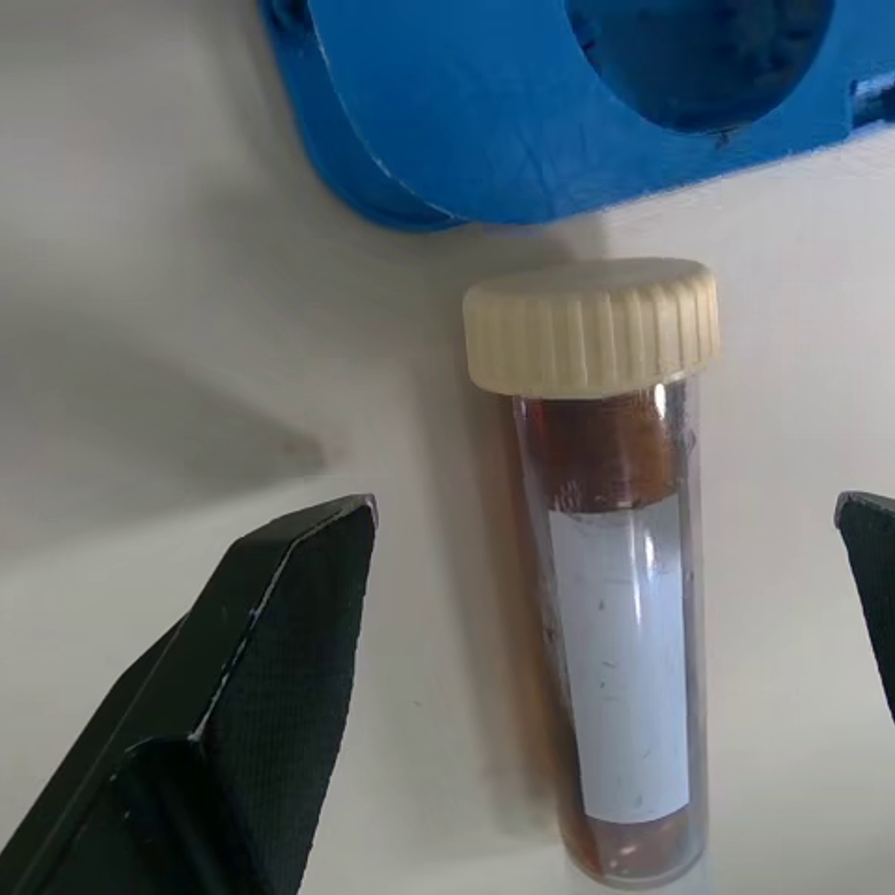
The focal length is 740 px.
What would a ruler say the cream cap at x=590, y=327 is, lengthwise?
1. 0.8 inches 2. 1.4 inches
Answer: 2. 1.4 inches
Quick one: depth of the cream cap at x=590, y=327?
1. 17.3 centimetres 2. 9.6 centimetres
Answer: 2. 9.6 centimetres
